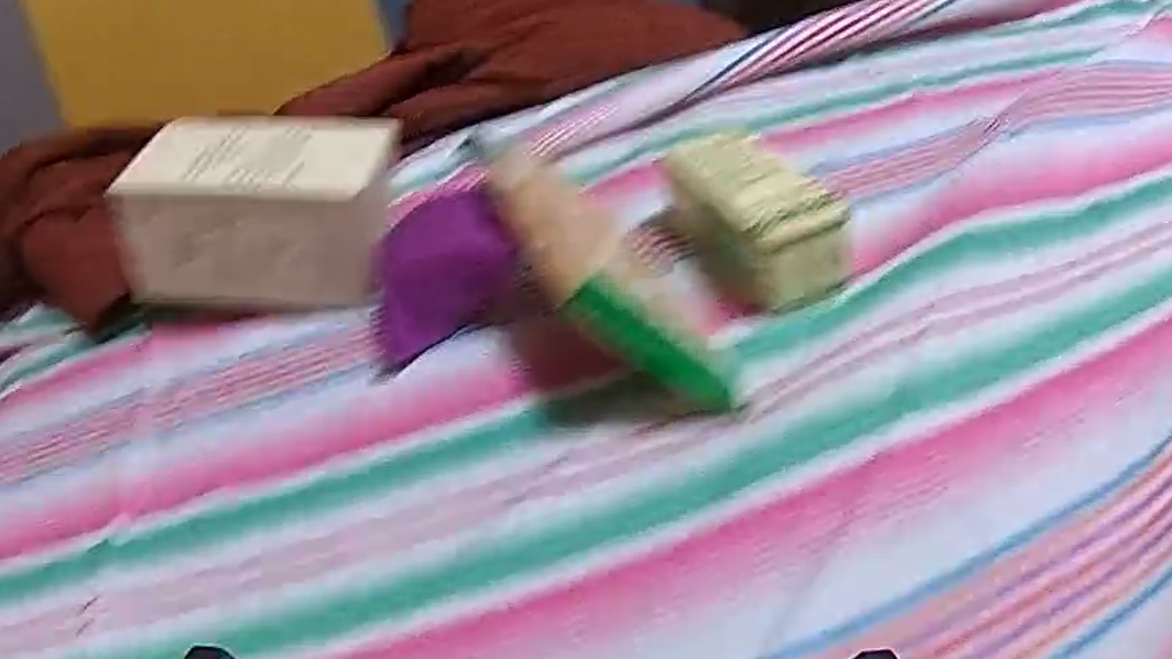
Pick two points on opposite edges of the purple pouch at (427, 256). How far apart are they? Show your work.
Real size ~ 4.4 cm
Opposite edges: (407, 211), (461, 332)
Size in the image = sqrt((461 - 407)**2 + (332 - 211)**2) = 133 px
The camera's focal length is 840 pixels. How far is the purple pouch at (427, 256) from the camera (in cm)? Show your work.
Depth = focal length * real size / size in the image = 840 * 4.4 / 133 = 27.8 cm
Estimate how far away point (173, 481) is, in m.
0.243
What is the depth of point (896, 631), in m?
0.157
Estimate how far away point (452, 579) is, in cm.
19.6
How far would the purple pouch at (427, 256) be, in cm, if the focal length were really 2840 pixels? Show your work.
Depth = focal length * real size / size in the image = 2840 * 4.4 / 133 = 94.0 cm
